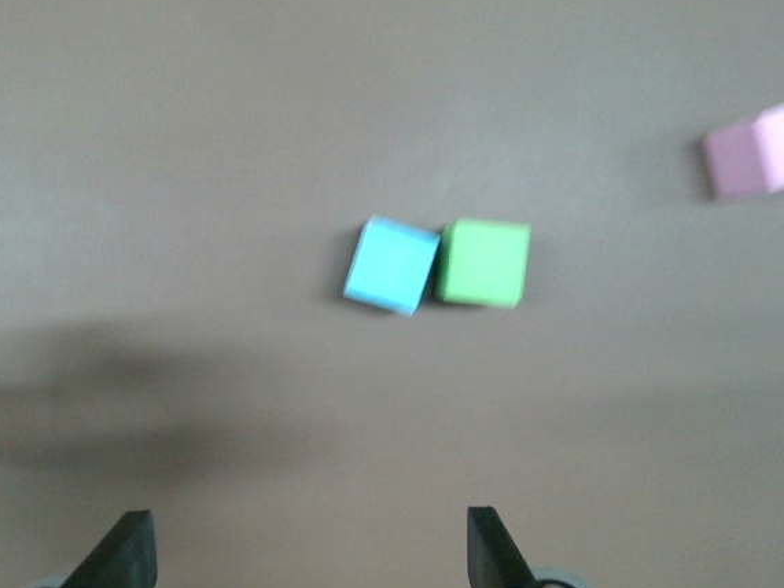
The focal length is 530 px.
right or left: where does the blue block seen at (394, 254) have to go to get to the light purple block seen at (743, 151)? right
In the image, to move the green foam cube seen at (483, 261) to the light purple block seen at (743, 151), is the direction down or up? up
is the light purple block seen at (743, 151) down or up from the blue block seen at (394, 254) in the photo? one word answer up
Check this for me: is the green foam cube seen at (483, 261) wider than 0.03 m? (Y/N) Y.
